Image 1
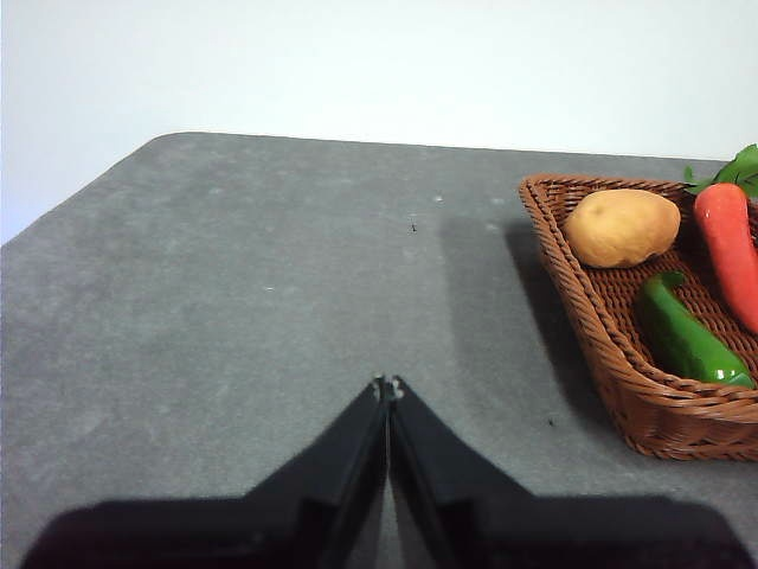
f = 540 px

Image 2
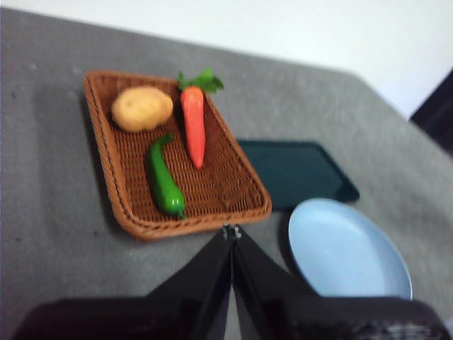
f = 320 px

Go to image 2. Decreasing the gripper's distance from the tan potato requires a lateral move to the left.
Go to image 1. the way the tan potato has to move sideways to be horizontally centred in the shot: left.
